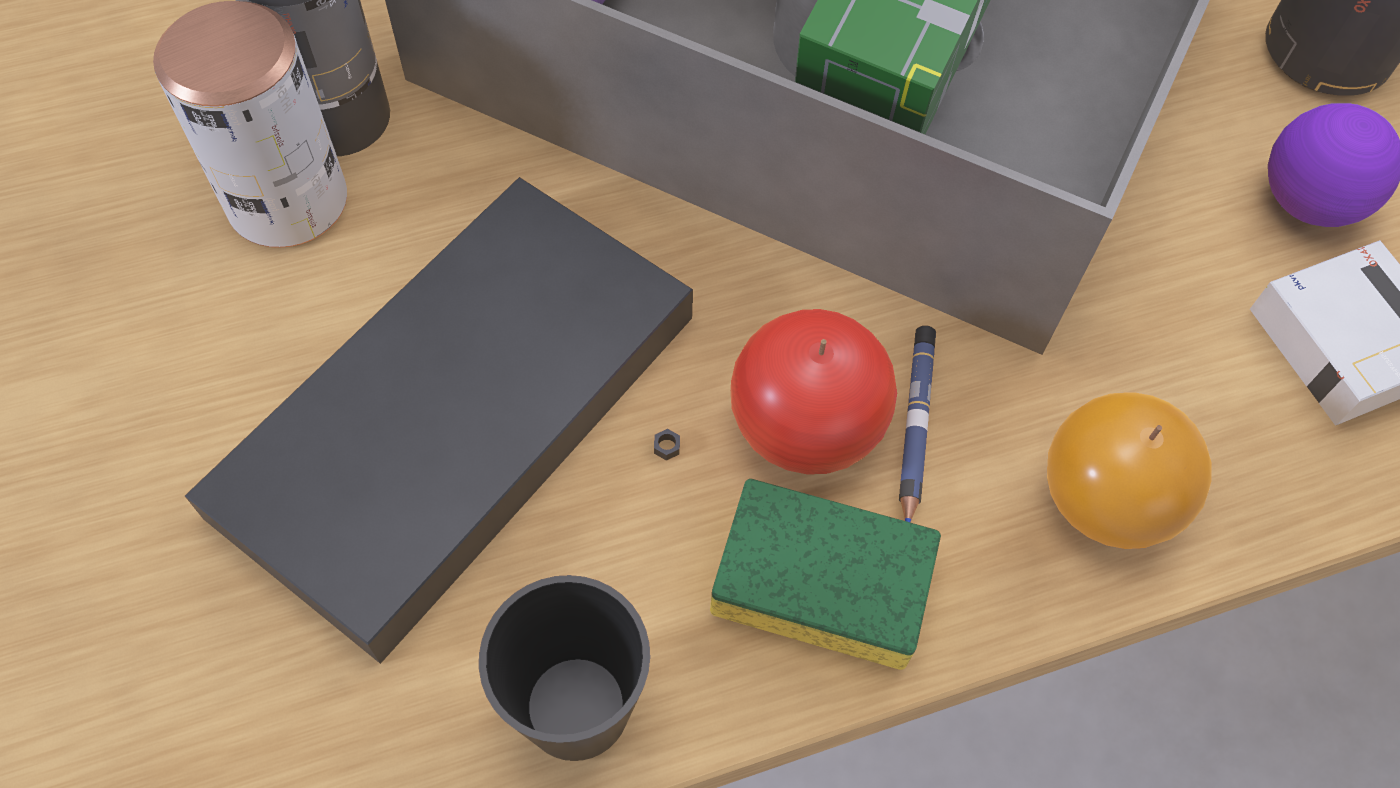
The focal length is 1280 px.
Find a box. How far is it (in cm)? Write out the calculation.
Location: (1340, 329)
Edges: (1316, 265), (1375, 408)
Size in pixels = sqrt((1375 - 1316)**2 + (408 - 265)**2) = 155 px
Real size ~ 8.1 cm
Depth = focal length * real size / size in pixels = 1280 * 8.1 / 155 = 66.9 cm
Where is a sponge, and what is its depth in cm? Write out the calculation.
Location: (826, 574)
Edges: (726, 544), (926, 602)
Size in pixels = sqrt((926 - 726)**2 + (602 - 544)**2) = 208 px
Real size ~ 9.5 cm
Depth = focal length * real size / size in pixels = 1280 * 9.5 / 208 = 58.5 cm
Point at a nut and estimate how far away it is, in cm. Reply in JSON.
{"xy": [666, 436], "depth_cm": 64.2}
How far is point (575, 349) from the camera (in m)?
0.635
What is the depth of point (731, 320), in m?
0.681
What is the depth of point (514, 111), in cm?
72.7
